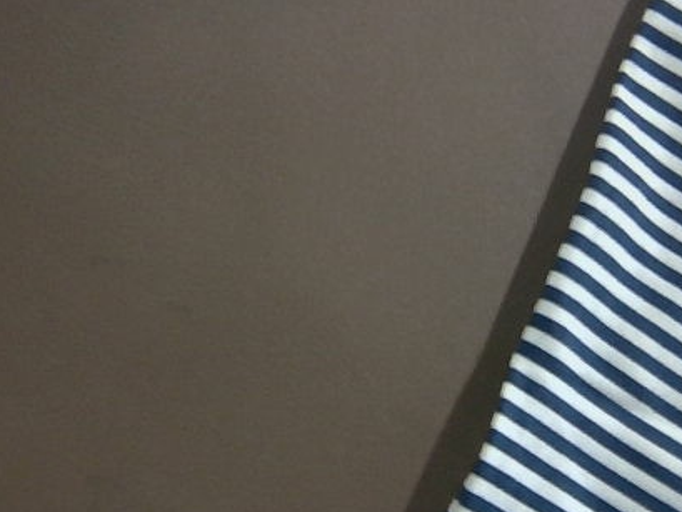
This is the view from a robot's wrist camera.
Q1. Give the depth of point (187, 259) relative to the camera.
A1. 175 millimetres

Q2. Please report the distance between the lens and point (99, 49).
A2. 181 millimetres

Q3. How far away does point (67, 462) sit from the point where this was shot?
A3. 171 millimetres

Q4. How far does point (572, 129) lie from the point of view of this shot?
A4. 175 millimetres

